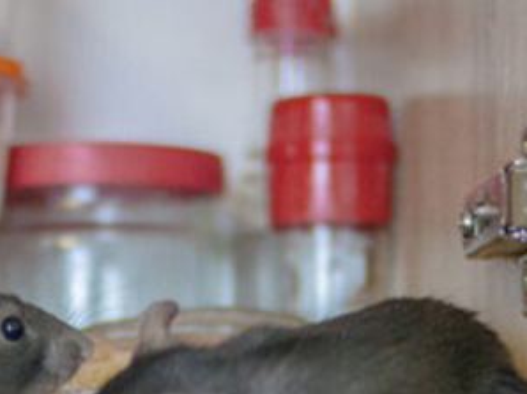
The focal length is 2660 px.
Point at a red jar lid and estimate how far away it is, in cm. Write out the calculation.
Pixel: (114, 166)
Edges: (9, 163), (221, 170)
Size in pixels = sqrt((221 - 9)**2 + (170 - 163)**2) = 212 px
Actual size ~ 10.2 cm
Distance from the camera = focal length * actual size / size in pixels = 2660 * 10.2 / 212 = 128.0 cm
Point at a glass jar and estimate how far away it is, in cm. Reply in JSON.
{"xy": [106, 230], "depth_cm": 129.8}
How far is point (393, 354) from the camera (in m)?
1.080
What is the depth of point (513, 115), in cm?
112.1
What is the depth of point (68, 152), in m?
1.278
